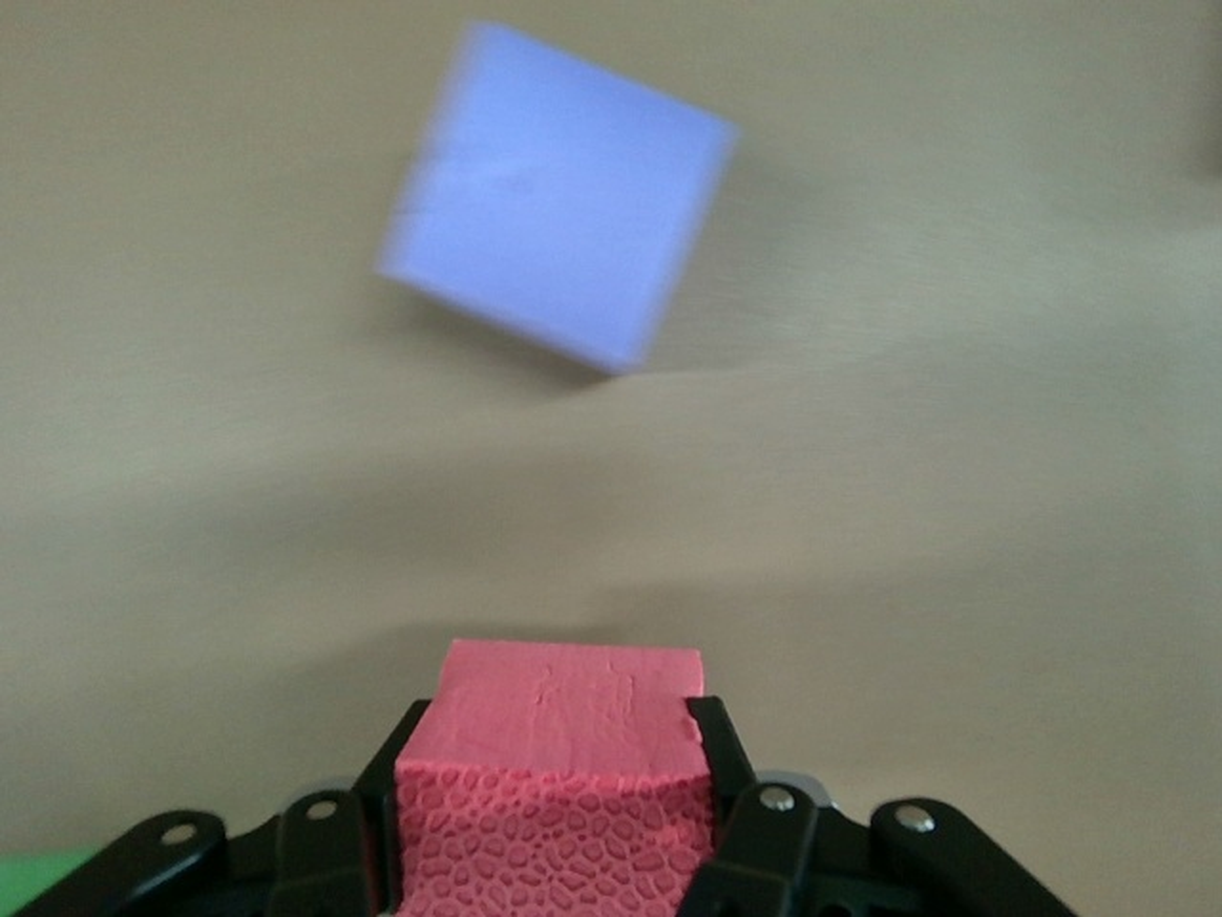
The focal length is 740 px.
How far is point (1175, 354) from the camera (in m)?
0.23
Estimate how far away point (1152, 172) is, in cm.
22.3
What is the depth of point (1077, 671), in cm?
23.5
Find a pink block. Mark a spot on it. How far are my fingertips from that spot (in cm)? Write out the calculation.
Where the fingertips would meet: pixel (566, 730), depth ≈ 16.4 cm
Pink block: pixel (554, 772), depth ≈ 12.4 cm
Ahead = object depth − fingertip depth = 12.4 − 16.4 = -4.0 cm
Right of the fingertips ≈ 0.1 cm
Down from the fingertips ≈ -0.7 cm
Total distance = √(ahead² + right² + down²) = √((-4.0)² + 0.1² + (-0.7)²) = 4.1 cm
